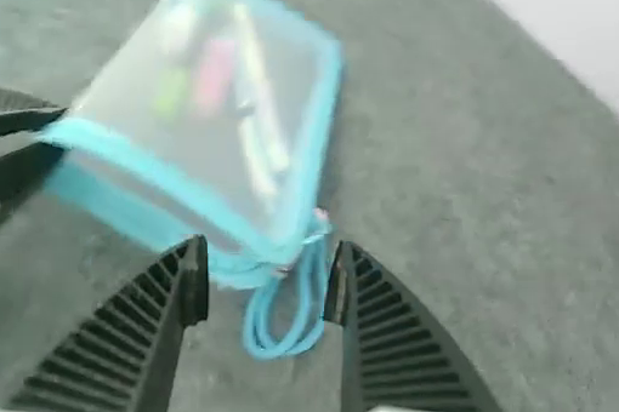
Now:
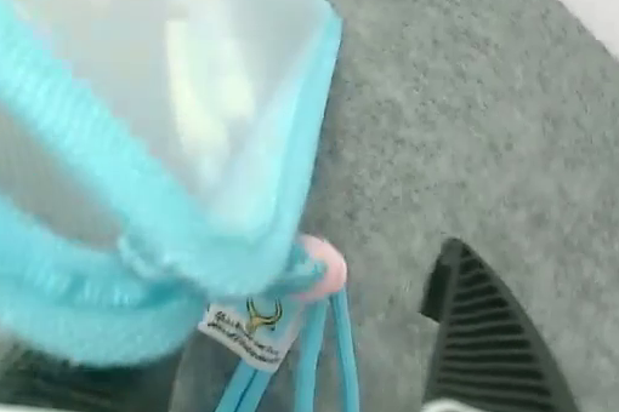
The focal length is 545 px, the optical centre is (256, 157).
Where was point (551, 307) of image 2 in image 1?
[472, 243]
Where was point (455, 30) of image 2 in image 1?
[418, 55]
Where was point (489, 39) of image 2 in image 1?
[445, 58]
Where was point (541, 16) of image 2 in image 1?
[492, 32]
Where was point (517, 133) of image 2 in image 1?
[460, 127]
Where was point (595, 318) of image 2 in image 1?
[505, 250]
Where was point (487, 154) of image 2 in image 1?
[435, 144]
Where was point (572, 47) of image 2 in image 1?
[516, 54]
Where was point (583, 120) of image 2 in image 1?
[517, 111]
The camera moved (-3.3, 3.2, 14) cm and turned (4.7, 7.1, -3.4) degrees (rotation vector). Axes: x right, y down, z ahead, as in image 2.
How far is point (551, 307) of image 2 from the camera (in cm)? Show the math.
In image 1: (472, 243)
Lens distortion: small
With the camera's turn undone = (472, 243) rotated by (-4.7, -7.1, 3.4) degrees = (394, 296)
Disparity in x = 394 - 551 = -157 px
Pixels from centre = 394 - 256 = 138 px
Depth = (focal length * move right - pixels from centre * move ahead) / disparity = (545 * (-3.3) - 138 * 14) / (-157) = (-1798.5 - 1932) / (-157) = -3730.5 / (-157) = 23.8 cm
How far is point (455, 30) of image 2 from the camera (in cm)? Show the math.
In image 1: (418, 55)
Lens distortion: small
With the camera's turn undone = (418, 55) rotated by (-4.7, -7.1, 3.4) degrees = (350, 110)
Disparity in x = 350 - 455 = -105 px
Pixels from centre = 350 - 256 = 94 px
Depth = (focal length * move right - pixels from centre * move ahead) / disparity = (545 * (-3.3) - 94 * 14) / (-105) = (-1798.5 - 1316) / (-105) = -3114.5 / (-105) = 29.7 cm
